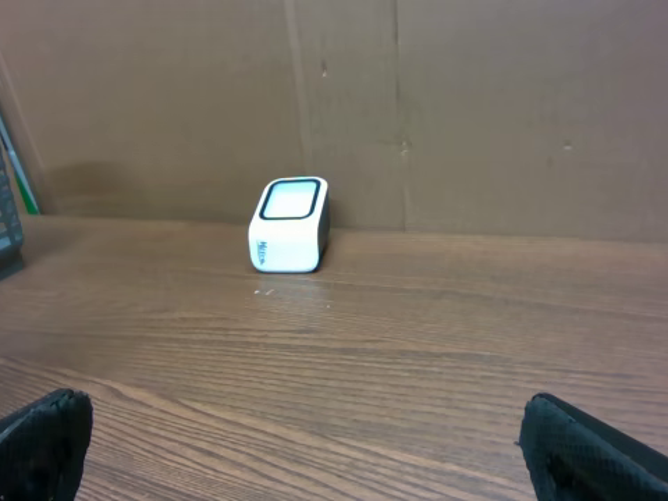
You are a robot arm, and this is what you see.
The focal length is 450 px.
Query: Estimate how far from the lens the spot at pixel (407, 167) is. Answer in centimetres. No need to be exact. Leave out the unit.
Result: 61
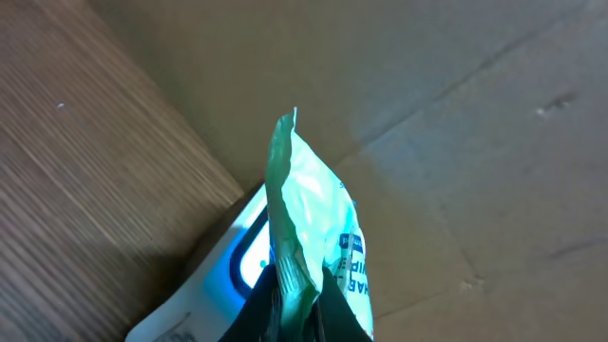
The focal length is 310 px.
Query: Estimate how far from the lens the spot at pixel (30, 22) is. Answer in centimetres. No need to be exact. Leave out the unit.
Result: 21
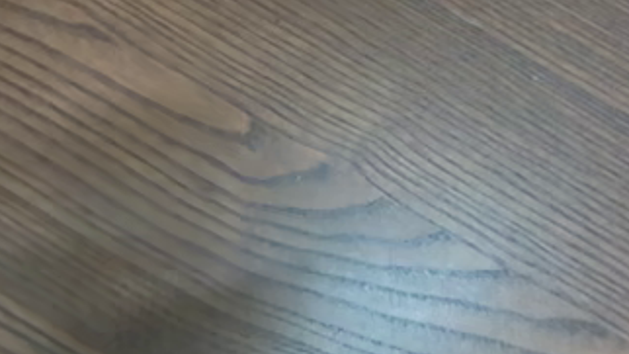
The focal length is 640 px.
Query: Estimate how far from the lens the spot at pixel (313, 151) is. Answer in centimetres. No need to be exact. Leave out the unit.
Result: 29
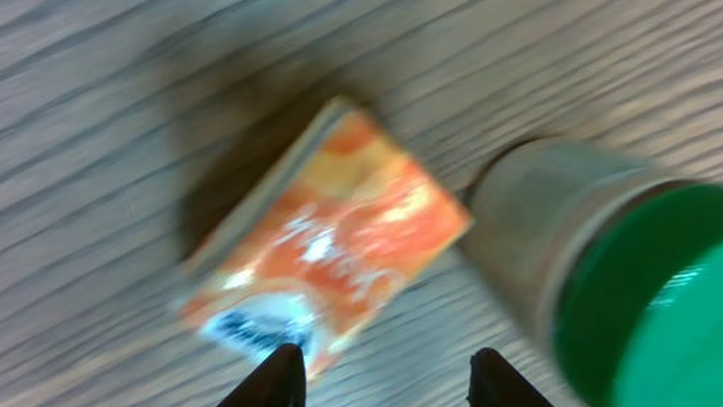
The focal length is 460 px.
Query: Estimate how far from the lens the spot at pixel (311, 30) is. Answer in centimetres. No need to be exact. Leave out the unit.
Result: 14
